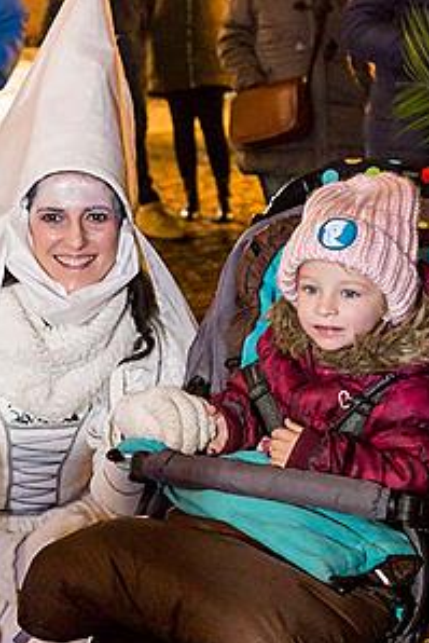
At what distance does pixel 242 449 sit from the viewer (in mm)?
3196

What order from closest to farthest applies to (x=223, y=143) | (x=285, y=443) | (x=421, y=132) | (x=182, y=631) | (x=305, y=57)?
(x=182, y=631) → (x=285, y=443) → (x=421, y=132) → (x=305, y=57) → (x=223, y=143)

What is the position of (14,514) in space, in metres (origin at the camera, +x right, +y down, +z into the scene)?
(-0.45, 0.44, 3.57)

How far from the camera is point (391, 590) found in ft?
9.11

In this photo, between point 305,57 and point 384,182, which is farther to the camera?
point 305,57

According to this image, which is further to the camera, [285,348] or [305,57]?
[305,57]

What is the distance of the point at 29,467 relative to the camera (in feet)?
11.6

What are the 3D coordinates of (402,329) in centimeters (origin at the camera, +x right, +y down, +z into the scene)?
(36, 1, 310)

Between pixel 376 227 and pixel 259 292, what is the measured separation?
0.37 metres

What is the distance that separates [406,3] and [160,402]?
2.19 m

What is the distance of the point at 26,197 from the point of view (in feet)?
11.7

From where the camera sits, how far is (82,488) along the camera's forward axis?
3.61m

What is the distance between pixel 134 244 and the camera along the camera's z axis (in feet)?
11.8

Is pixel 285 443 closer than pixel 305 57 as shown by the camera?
Yes

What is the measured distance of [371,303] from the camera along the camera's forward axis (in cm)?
314

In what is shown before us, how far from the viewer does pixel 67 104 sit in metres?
3.54

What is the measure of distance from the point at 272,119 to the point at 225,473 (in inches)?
172

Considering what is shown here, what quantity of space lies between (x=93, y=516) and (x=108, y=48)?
1082 mm

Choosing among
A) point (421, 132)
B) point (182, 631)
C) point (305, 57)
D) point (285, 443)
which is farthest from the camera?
point (305, 57)

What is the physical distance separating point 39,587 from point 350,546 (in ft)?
1.82

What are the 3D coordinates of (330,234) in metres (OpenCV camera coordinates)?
(0.23, -0.17, 3.14)

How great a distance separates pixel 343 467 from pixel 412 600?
0.27m

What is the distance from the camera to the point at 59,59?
3609 mm
